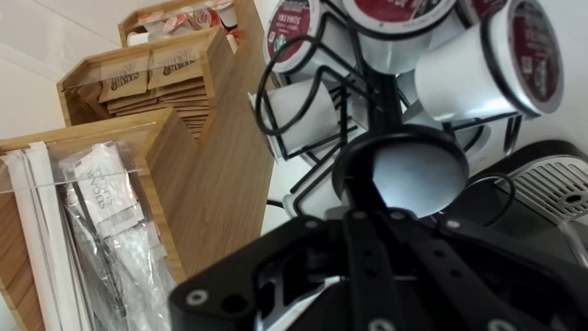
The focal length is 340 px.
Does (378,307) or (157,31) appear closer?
(378,307)

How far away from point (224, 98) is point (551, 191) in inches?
23.28

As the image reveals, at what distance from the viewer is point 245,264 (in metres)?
0.10

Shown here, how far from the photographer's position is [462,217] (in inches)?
24.21

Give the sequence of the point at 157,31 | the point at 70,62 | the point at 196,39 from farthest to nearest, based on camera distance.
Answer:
the point at 70,62 > the point at 157,31 > the point at 196,39

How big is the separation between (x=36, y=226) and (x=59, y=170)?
5.6cm

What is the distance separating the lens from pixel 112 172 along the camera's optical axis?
24.4 centimetres

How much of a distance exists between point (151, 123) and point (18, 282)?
17.9 centimetres

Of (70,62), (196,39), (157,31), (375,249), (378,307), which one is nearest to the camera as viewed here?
(378,307)

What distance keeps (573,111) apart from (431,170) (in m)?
0.51

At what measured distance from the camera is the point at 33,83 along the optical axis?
45.8 centimetres

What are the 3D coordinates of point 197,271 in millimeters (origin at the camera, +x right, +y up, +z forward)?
(-71, -75, 243)

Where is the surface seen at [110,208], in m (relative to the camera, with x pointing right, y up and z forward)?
(-0.139, -0.032, 0.252)

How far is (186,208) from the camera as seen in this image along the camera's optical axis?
0.780 ft

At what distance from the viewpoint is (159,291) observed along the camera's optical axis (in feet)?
0.80

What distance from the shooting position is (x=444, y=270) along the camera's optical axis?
0.296 feet

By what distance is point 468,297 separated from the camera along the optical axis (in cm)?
7.8

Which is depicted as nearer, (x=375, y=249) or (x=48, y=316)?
(x=375, y=249)

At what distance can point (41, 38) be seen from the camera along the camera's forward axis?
17.92 inches

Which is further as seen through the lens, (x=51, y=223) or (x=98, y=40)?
(x=98, y=40)

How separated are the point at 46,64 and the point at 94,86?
6.98 inches

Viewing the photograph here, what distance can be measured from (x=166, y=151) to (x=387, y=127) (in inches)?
5.69

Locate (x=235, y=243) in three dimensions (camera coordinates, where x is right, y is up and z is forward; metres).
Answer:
(-0.055, -0.070, 0.308)
